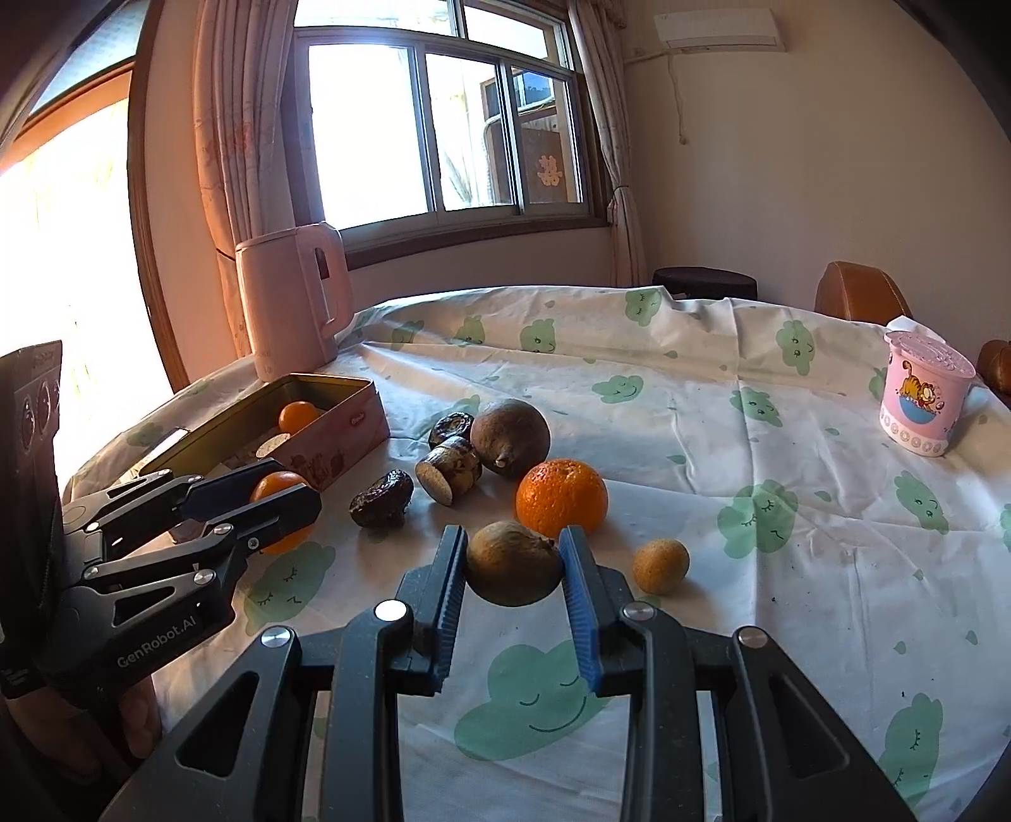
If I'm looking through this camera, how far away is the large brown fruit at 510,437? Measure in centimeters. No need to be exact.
Looking through the camera, the large brown fruit at 510,437 is about 22 cm away.
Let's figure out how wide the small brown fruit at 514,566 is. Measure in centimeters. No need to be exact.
Edge to edge, the small brown fruit at 514,566 spans 3 cm.
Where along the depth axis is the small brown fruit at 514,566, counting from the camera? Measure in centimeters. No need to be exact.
Measured from the camera, the small brown fruit at 514,566 is 10 cm away.
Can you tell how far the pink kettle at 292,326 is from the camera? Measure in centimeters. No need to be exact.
The estimated depth of the pink kettle at 292,326 from the camera is 47 cm.
